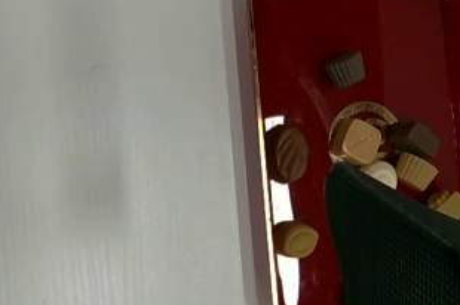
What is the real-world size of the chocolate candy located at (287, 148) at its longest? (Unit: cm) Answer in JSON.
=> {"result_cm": 3.4}
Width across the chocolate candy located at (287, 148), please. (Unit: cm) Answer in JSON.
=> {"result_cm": 2.4}
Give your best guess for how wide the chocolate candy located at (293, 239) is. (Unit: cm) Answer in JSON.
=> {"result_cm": 2.5}
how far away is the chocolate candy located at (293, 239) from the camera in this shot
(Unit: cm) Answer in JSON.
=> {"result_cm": 34.4}
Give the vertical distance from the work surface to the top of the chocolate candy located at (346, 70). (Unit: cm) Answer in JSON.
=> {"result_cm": 1.7}
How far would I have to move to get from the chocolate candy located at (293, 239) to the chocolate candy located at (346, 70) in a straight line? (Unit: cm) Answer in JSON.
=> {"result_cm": 10.9}
